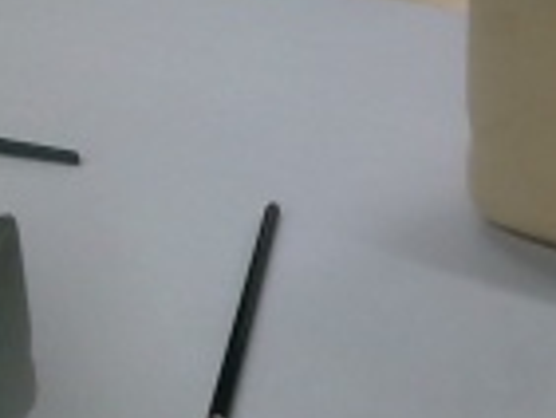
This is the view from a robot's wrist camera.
### distance camera point (69, 17)
55.8 cm.

### Roughly how far is point (163, 246) from point (187, 301) in the actual scene?
3.6 cm.

### What distance is point (163, 246) from the camera at?
32.6 cm.

### What's nearer the camera in this picture, point (187, 301) or point (404, 408)?
Point (404, 408).

### Point (69, 17) and point (404, 408): distance?
39.9 cm.

### distance camera point (309, 258)
31.0 cm.

